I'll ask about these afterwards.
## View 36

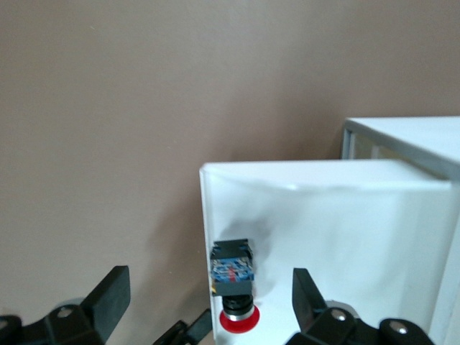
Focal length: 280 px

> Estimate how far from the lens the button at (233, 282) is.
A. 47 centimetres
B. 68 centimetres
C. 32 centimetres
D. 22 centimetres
D
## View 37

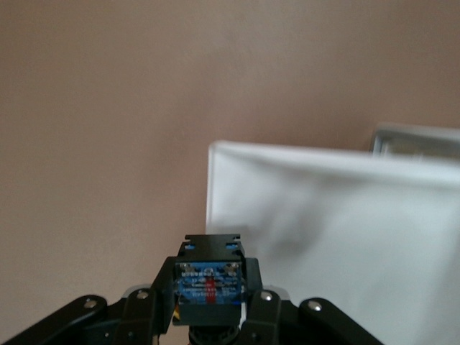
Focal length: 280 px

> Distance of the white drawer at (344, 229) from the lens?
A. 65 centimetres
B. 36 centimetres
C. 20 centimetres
C
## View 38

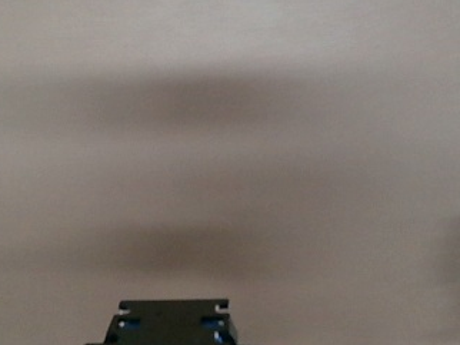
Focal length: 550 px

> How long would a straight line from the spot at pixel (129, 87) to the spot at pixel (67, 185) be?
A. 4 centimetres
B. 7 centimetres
B
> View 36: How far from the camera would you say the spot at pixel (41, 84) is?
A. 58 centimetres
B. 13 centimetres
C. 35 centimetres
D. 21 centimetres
C
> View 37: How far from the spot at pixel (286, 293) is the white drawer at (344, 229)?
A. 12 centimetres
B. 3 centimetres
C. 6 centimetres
C
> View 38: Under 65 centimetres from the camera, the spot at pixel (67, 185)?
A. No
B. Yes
B
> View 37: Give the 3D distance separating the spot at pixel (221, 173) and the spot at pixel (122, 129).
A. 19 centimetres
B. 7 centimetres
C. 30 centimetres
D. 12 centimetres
A
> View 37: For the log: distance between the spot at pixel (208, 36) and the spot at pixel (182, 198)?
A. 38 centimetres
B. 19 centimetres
B
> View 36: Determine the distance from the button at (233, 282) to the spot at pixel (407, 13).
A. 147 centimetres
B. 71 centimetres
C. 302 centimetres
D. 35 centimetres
D
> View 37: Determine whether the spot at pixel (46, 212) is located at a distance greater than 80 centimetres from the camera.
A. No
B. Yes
A
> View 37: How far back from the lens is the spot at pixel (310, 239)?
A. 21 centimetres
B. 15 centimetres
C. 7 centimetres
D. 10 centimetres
A
